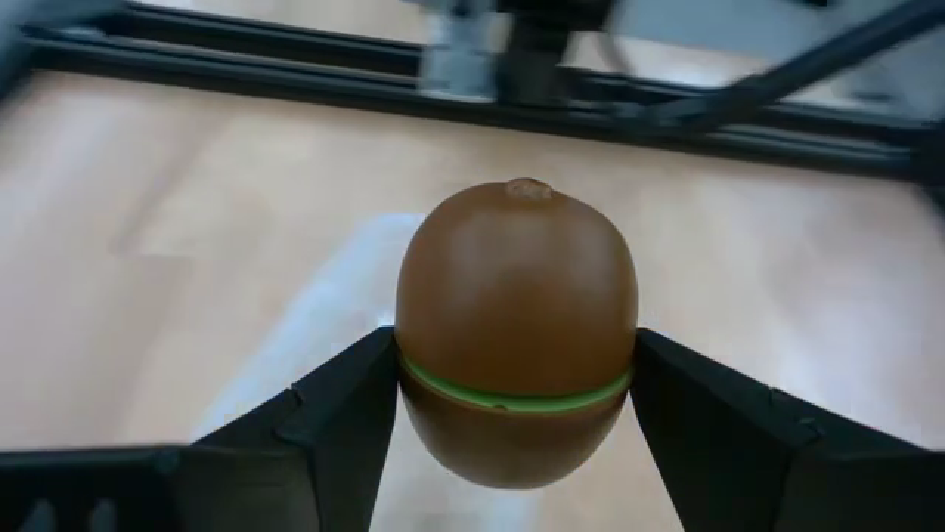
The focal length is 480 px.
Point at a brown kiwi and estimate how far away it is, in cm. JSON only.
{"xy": [516, 350], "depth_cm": 8.2}
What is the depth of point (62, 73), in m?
0.354
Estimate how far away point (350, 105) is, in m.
0.376
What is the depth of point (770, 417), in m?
0.064
